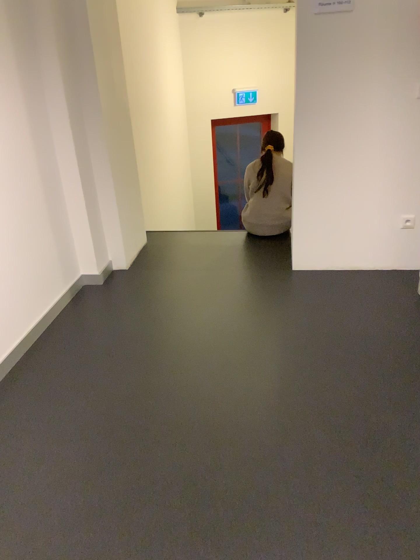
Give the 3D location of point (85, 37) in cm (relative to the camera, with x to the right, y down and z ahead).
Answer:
(-77, -148, 290)

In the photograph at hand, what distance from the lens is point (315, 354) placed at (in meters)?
2.36

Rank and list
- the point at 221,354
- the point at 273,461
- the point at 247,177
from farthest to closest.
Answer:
1. the point at 247,177
2. the point at 221,354
3. the point at 273,461

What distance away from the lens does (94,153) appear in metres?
3.12

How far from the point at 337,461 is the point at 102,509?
86 cm

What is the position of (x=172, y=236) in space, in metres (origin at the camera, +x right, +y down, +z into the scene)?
(-0.32, -0.33, 4.12)

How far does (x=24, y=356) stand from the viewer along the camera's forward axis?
2.47 metres

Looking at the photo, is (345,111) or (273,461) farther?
(345,111)

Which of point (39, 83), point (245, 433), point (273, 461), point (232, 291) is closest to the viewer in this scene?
point (273, 461)

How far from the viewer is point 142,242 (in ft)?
12.7

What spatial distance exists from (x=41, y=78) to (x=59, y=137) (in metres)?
0.34

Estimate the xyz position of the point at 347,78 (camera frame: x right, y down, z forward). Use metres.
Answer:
(0.82, -1.15, 2.74)

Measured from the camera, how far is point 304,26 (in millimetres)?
2648

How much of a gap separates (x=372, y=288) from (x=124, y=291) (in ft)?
5.30

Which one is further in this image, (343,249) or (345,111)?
(343,249)

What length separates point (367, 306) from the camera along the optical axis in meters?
2.77

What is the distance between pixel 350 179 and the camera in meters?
2.99

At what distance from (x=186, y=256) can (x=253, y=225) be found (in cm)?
67

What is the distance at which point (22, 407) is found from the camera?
2.12m

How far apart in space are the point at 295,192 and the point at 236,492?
6.54ft

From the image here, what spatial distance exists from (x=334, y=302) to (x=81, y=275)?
171cm

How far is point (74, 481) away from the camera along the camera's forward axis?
1.71 meters

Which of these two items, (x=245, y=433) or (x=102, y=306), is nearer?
(x=245, y=433)
